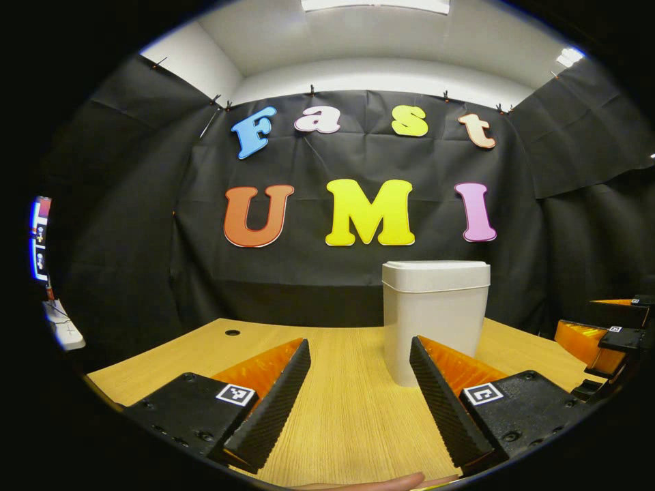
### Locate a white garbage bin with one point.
(434,320)

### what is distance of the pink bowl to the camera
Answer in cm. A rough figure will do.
I don't see a pink bowl.

